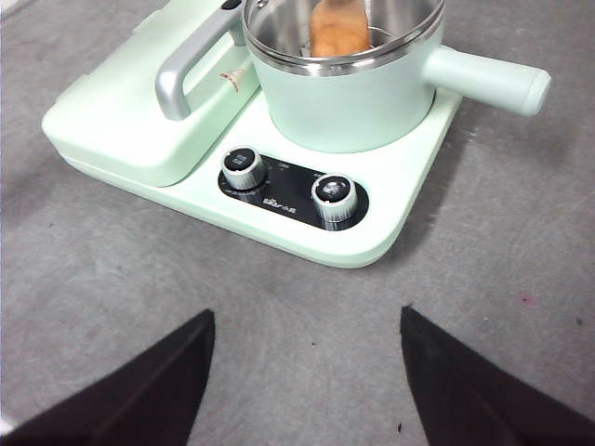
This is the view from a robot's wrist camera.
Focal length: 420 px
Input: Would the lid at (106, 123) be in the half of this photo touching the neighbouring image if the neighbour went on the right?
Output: no
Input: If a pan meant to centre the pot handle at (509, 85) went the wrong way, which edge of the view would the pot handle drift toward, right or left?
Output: right
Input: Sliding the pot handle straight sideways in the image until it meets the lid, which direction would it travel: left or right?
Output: left
